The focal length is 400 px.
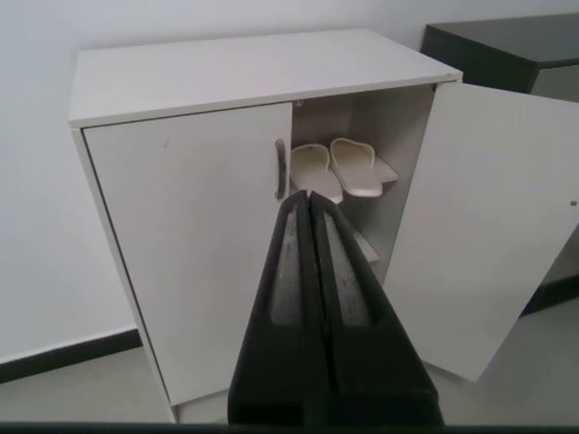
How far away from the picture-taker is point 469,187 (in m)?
0.560

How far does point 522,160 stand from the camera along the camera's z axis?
0.513 meters

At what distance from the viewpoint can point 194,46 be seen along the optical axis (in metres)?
0.547

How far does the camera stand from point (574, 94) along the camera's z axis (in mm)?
592

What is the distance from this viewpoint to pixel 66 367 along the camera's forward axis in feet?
2.838

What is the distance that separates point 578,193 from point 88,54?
0.661 meters

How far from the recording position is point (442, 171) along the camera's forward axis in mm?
563

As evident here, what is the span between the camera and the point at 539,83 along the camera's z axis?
21.86 inches

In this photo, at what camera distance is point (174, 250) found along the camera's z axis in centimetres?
48.0

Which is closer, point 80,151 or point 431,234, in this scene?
point 80,151

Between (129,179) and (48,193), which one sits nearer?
(129,179)

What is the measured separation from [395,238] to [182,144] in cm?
42.1

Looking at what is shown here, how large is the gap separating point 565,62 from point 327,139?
0.377 metres

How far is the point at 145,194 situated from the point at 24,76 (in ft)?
0.963

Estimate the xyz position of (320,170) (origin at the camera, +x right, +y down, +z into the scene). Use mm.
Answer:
(47, -72, 616)

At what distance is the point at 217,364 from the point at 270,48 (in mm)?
504

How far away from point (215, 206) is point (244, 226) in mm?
52

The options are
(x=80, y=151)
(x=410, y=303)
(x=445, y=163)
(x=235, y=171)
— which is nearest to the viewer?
(x=80, y=151)

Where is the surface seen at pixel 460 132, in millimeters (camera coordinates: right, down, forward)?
(222, -111, 524)

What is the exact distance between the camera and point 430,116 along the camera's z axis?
52.7 cm

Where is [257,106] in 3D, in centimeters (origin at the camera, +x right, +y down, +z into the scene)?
(-3.4, -11.5, 41.5)

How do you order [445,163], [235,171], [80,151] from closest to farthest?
[80,151], [235,171], [445,163]

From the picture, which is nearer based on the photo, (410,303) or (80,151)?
(80,151)
